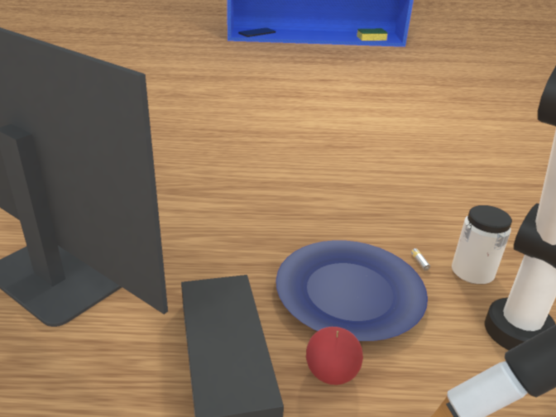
[INFO] measured depth of the spot at pixel (285, 360) (cm): 76.0
[INFO] depth offset the battery at (420, 259) relative to the spot at pixel (511, 292) (cm): 16.6
[INFO] the spot at pixel (424, 203)/the plate at (352, 289) farther from lens: spot at pixel (424, 203)
[INFO] farther one between the monitor at (51, 161) and the jar at (481, 244): jar
[INFO] the spot at pixel (424, 203)–the plate at (352, 289) distance (cm): 35.8
[INFO] the jar at (481, 244) / the battery at (420, 259) distance (cm): 11.9
[INFO] the spot at pixel (292, 115) camera distance (cm): 154.8
